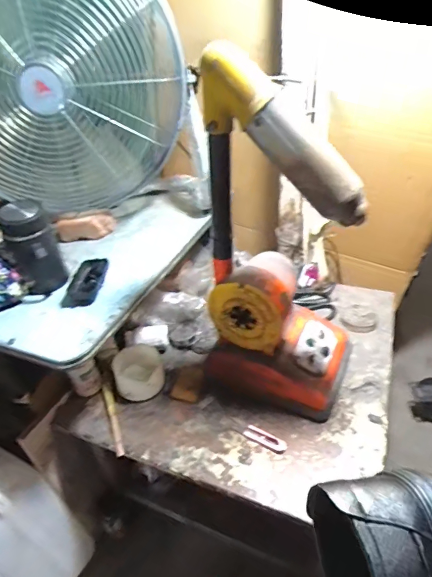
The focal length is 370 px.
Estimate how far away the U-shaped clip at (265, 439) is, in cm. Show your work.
Edges: (245, 429), (286, 450)
True size ≈ 7.5 cm
Size in the image = √((286 - 245)² + (450 - 429)²) = 46 px
Distance from the camera = focal length × true size / size in the image = 370 × 7.5 / 46 = 60.3 cm
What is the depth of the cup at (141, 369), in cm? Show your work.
Edges: (137, 344), (137, 402)
True size ≈ 11.0 cm
Size in the image = 402 - 344 = 58 px
Distance from the camera = focal length × true size / size in the image = 370 × 11.0 / 58 = 70.2 cm
